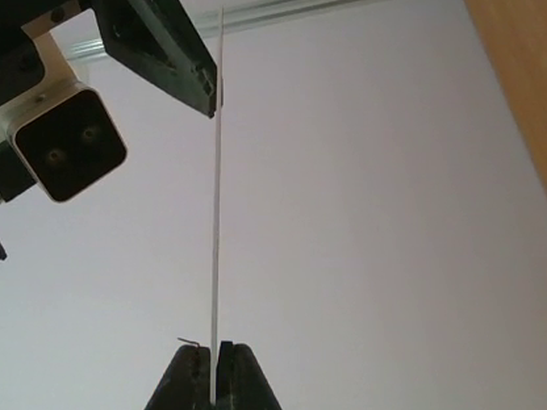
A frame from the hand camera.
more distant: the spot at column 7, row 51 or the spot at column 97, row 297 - the spot at column 97, row 297
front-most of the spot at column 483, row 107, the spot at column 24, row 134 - the spot at column 24, row 134
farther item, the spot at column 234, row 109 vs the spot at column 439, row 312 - the spot at column 234, row 109
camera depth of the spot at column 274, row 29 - 83 centimeters
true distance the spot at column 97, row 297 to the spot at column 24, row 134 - 49 centimeters
